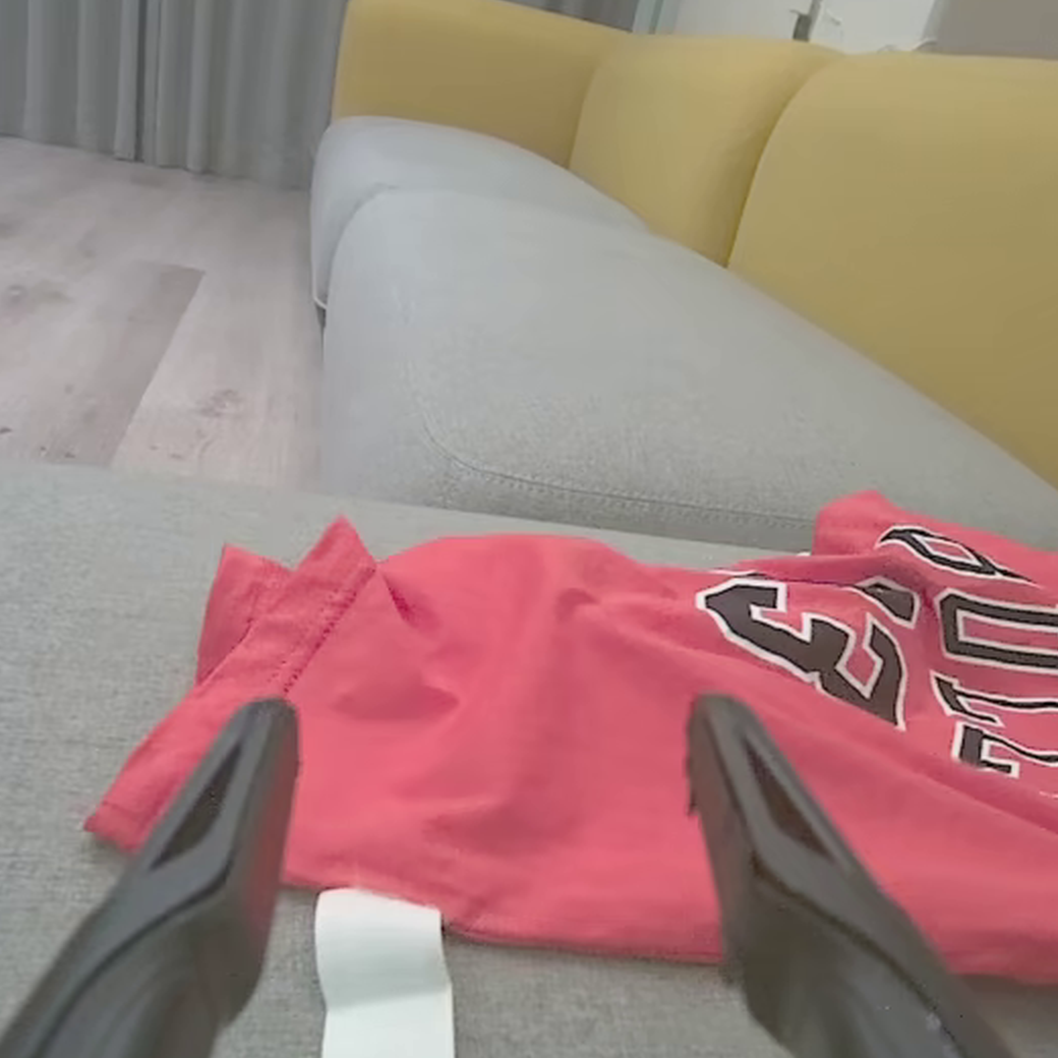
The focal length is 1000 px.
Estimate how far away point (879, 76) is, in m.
1.25
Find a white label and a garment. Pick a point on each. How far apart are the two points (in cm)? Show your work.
White label: at (387, 1024), depth ≈ 19.1 cm
Garment: at (591, 745), depth ≈ 25.4 cm
Offset across the image ≈ 6.6 cm
Depth offset = 25.4 − 19.1 = 6.3 cm
Straight-line distance = √(offset across the image² + depth offset²) = √(6.6² + 6.3²) = 9.1 cm
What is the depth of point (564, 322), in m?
0.81
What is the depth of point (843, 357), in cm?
97.5
